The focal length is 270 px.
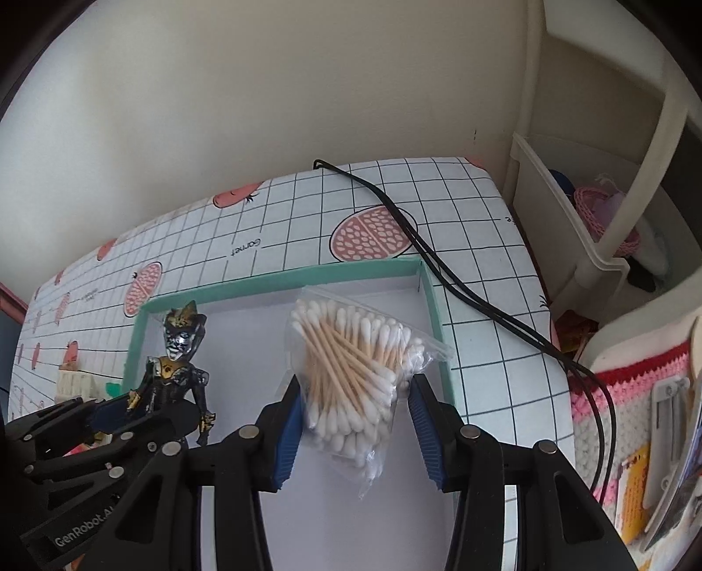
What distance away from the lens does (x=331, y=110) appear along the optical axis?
0.851 feet

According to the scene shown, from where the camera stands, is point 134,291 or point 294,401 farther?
point 134,291

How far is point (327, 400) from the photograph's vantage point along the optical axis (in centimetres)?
11.2

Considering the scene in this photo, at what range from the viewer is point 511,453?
6.5 centimetres

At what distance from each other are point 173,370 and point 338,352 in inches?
3.88

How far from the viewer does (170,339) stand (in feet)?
0.429

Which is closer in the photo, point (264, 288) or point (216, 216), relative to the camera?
point (264, 288)

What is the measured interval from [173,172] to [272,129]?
0.578ft

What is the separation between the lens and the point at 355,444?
10.5cm

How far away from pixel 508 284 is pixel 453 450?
0.141 m

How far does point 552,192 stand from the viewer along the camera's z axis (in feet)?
0.657

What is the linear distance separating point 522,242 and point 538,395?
0.120m

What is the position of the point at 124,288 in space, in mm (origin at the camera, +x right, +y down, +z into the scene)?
(-283, -26, 239)

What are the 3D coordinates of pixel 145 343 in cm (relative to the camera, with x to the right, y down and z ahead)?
(-17.7, 2.9, 17.6)

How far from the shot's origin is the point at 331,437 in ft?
0.351

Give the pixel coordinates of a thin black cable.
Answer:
(438, 272)

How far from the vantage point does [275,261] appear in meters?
0.210

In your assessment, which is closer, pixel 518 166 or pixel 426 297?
pixel 426 297
